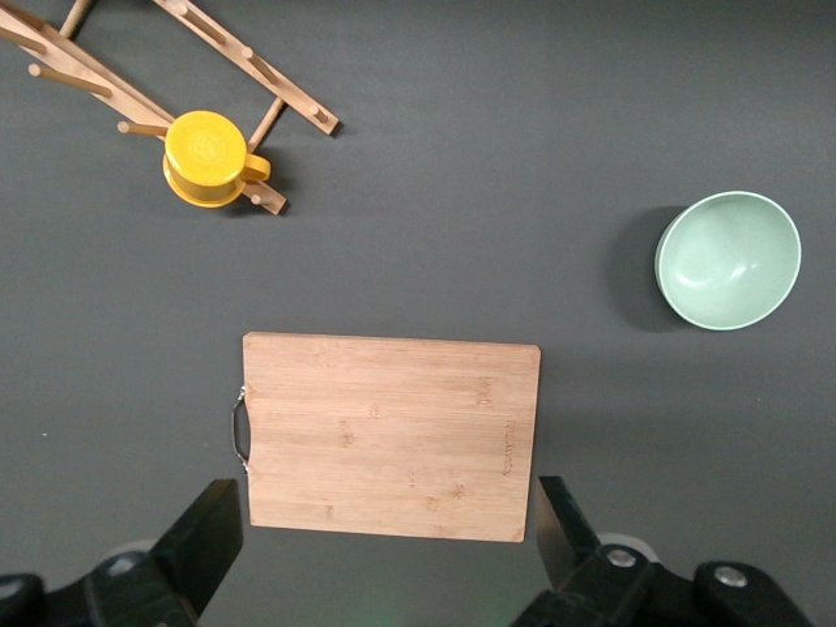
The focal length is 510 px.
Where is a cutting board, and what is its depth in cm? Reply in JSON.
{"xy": [382, 436], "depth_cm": 57.9}
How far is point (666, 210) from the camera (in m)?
0.531
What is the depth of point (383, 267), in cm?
55.5
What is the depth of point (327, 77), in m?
0.522
